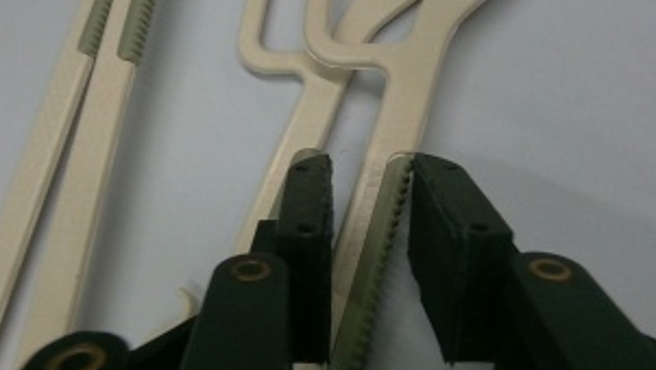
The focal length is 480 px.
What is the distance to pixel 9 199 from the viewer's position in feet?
0.431

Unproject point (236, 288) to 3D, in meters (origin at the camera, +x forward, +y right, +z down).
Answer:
(0.064, -0.012, 0.014)

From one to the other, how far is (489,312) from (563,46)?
0.259ft

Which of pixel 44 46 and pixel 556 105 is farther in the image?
pixel 44 46

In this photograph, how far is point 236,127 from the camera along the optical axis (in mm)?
128

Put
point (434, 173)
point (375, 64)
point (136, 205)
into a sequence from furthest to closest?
point (136, 205) → point (375, 64) → point (434, 173)

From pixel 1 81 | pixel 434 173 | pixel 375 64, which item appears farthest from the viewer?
pixel 1 81

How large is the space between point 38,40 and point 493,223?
154 millimetres

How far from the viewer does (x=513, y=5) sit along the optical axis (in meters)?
0.123

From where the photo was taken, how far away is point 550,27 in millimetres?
120

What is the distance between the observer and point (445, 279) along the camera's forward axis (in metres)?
0.075

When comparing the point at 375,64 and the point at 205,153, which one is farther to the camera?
the point at 205,153

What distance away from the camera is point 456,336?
7.3 centimetres

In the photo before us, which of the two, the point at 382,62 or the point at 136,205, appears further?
the point at 136,205

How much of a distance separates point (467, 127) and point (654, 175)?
42mm

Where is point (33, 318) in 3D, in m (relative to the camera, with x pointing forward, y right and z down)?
(0.112, -0.068, 0.031)

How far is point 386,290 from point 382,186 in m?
0.020

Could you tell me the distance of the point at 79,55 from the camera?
14.1cm

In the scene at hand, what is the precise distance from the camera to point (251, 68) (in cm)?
13.2

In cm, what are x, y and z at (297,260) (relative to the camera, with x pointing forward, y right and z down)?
(7.2, -0.5, 1.1)

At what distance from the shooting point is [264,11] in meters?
0.138

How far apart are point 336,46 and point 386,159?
1.67 inches

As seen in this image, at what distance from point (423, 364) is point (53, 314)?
0.081 metres
